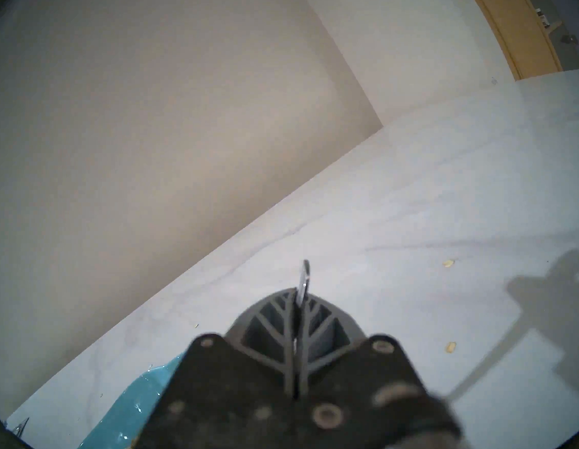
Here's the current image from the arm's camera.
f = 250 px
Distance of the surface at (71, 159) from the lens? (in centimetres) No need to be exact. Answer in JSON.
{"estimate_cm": 78}

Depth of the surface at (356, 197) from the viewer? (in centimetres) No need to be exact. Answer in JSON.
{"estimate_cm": 44}

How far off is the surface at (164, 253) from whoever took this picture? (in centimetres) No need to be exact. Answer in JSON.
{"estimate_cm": 91}

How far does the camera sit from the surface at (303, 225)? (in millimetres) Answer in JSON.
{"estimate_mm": 495}

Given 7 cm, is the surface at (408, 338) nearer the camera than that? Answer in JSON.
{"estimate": false}

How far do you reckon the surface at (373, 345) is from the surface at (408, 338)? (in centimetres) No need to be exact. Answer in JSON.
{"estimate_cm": 10}

